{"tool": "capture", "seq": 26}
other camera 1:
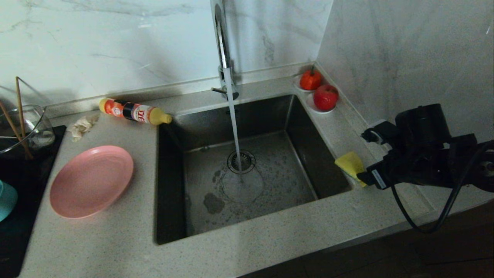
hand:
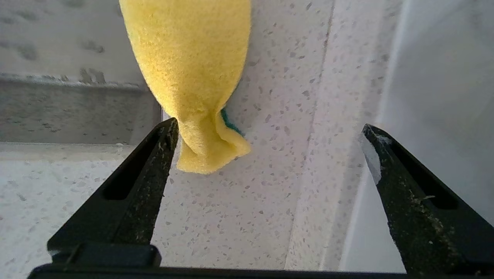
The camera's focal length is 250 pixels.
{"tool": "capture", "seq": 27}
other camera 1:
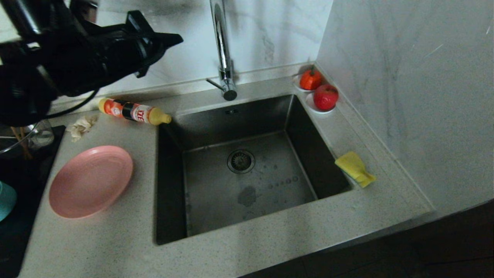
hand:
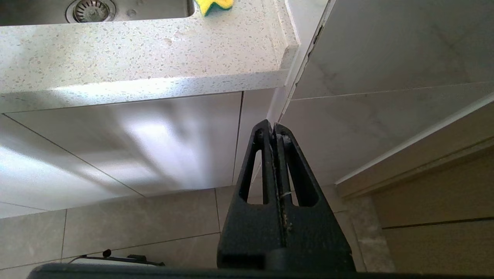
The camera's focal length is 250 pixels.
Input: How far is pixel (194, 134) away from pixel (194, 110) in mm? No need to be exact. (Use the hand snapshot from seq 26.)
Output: roughly 13 millimeters
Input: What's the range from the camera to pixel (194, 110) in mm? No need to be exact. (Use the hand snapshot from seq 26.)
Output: roughly 118 millimeters
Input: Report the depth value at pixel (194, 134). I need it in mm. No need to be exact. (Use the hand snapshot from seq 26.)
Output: roughly 125 millimeters
